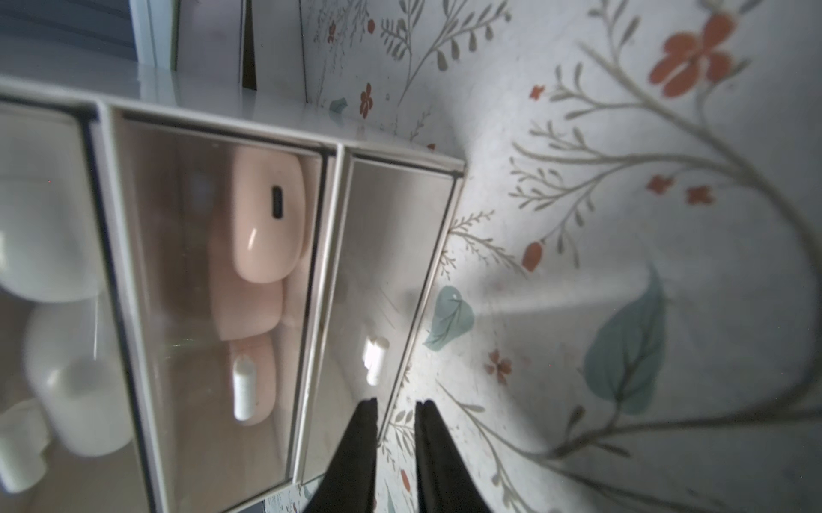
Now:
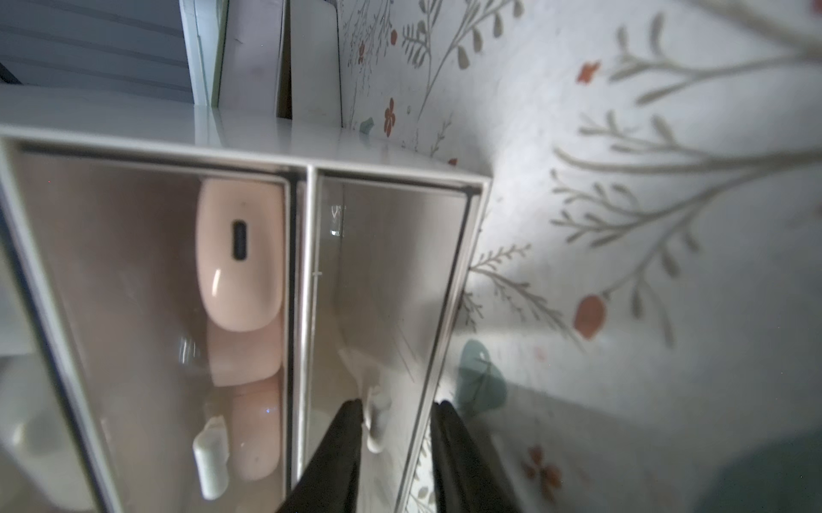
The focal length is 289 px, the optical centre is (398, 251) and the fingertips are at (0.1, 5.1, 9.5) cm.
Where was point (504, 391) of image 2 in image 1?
[472, 318]
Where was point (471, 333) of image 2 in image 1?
[445, 281]
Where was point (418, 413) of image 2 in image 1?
[404, 352]
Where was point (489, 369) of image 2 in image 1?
[460, 305]
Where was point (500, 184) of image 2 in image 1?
[472, 167]
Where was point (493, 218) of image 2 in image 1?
[466, 192]
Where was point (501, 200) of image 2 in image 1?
[473, 178]
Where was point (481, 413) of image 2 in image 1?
[453, 339]
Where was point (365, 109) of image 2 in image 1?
[337, 89]
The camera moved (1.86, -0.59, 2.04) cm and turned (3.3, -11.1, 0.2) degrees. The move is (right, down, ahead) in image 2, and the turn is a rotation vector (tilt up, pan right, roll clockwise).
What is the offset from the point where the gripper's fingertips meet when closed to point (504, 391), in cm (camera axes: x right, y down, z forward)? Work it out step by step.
Same point in image 1: (472, 318)
Lens distortion: small
Without the rotation = (472, 318) rotated by (-3.3, 11.1, -0.2) degrees = (538, 341)
Parallax in y = 341 - 391 = -50 px
Pixels from centre = 341 - 251 = 90 px
Depth = (focal length * move down - pixels from centre * move ahead) / parallax = (289 * (-0.59) - 90 * 2.04) / (-50) = (-170.51 - 183.6) / (-50) = -354.11 / (-50) = 7.1 cm
Right of the camera: about 2.6 cm
Down from the camera: about 3.2 cm
Offset = (right, down, depth) - fingertips = (2.6, 3.2, 7.1) - (0.1, 5.1, 9.5) = (2.5, -1.9, -2.4) cm
Would closing now pinch that exact spot? no
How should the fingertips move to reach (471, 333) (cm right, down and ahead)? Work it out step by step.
Same point in image 1: (445, 281)
Lens distortion: small
Without the rotation = (445, 281) rotated by (-3.3, 11.1, -0.2) degrees = (506, 300)
Parallax in x = 506 - 471 = 35 px
Pixels from centre = 506 - 398 = 108 px
Depth = (focal length * move right - pixels from centre * move ahead) / parallax = (289 * 1.86 - 108 * 2.04) / 35 = (537.54 - 220.32) / 35 = 317.22 / 35 = 9.1 cm
Right of the camera: about 2.3 cm
Down from the camera: about 2.4 cm
Offset = (right, down, depth) - fingertips = (2.3, 2.4, 9.1) - (0.1, 5.1, 9.5) = (2.2, -2.7, -0.4) cm
Would closing now pinch that exact spot? no
